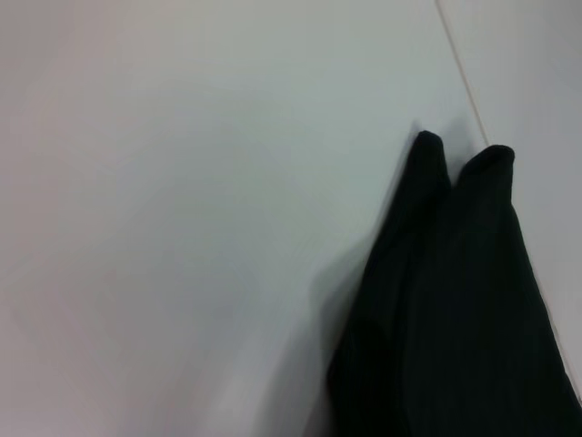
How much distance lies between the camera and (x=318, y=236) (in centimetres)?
20.3

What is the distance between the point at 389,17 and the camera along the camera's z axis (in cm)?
25.9

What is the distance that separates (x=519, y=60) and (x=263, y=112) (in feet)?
1.001

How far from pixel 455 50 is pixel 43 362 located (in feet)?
0.904

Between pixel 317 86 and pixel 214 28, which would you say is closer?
pixel 214 28

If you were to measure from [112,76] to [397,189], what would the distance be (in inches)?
5.76

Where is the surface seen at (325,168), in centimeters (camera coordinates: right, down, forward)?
(1.5, -2.0, 20.9)

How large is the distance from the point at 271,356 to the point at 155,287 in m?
0.052

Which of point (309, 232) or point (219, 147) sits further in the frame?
point (309, 232)

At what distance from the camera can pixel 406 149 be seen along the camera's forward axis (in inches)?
10.35

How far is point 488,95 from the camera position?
0.356m

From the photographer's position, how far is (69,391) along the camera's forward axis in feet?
0.408

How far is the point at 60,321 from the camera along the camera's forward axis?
4.86 inches

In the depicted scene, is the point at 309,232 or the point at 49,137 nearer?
the point at 49,137

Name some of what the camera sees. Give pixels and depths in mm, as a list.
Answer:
- shirt (454, 310): 270 mm
- white table (183, 228): 153 mm

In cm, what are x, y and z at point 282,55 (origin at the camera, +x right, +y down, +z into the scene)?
(-0.1, -5.7, 19.3)

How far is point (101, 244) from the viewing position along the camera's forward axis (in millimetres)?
133

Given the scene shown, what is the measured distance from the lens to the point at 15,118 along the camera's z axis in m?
0.119
